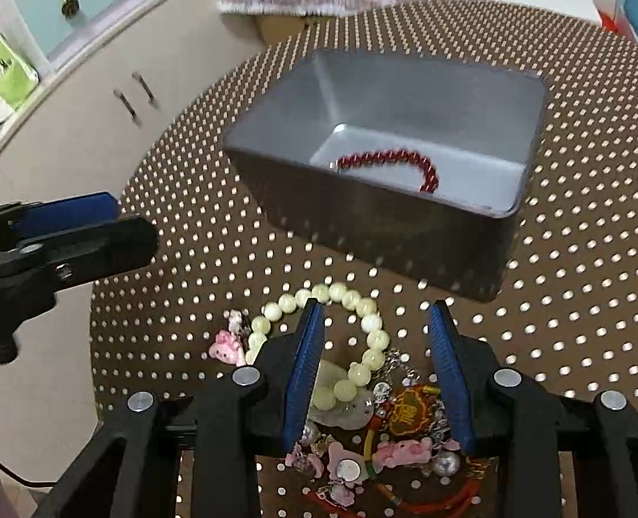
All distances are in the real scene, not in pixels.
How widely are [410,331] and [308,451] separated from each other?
0.073 meters

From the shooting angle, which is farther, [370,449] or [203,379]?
[203,379]

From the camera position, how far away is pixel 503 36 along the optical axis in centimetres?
26.8

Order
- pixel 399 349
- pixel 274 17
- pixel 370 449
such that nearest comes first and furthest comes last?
1. pixel 370 449
2. pixel 399 349
3. pixel 274 17

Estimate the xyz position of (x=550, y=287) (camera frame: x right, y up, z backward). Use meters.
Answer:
(0.110, -0.016, -0.149)

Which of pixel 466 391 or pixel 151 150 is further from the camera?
pixel 151 150

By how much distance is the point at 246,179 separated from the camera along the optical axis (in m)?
0.187

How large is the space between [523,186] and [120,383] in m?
0.241

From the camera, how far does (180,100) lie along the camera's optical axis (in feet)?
2.961

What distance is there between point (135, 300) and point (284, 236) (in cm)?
11.6

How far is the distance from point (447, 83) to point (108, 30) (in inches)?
36.76

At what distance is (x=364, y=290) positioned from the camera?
0.595 feet

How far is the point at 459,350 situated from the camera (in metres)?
0.088

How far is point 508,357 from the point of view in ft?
0.465

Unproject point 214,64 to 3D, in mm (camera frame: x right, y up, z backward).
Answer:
(-338, 571, -947)

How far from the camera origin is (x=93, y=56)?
0.638 meters

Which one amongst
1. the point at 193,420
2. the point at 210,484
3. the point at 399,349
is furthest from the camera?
the point at 399,349

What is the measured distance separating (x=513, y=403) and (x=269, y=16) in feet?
3.927

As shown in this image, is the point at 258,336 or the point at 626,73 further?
the point at 626,73

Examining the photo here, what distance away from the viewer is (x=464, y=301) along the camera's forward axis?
162mm

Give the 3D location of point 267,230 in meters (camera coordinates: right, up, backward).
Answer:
(-0.032, 0.017, -0.222)

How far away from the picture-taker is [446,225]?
0.122 m

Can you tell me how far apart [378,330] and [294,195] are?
0.074 meters
